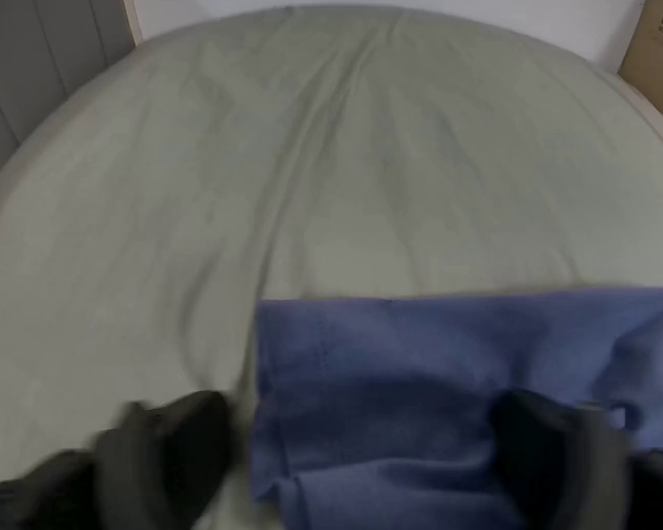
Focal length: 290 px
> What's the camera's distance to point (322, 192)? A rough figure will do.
14 cm
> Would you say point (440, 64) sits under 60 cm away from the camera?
yes
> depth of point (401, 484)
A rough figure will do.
7 cm
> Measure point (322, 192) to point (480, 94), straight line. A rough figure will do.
19 cm
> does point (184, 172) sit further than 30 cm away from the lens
no
